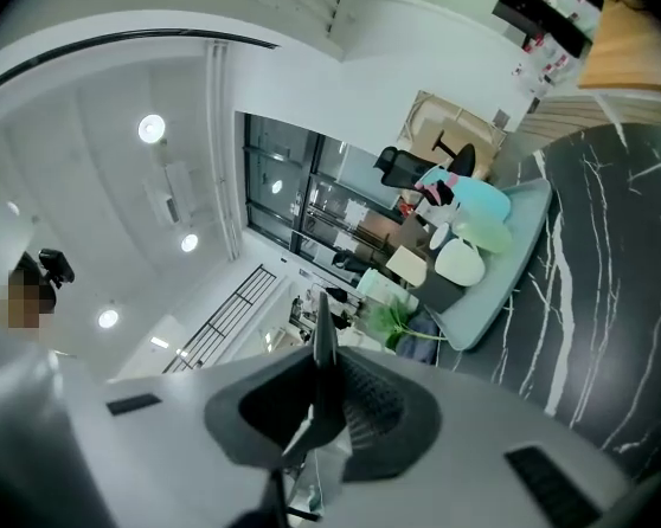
Query: What's the z-distance of point (160,295) from the camera?
Result: 3.61m
Query: how far behind point (391,129), depth-wise, is point (364,194)?
Result: 1.25m
Query: Could you estimate how far point (396,216) is from the camera?
Result: 3.34m
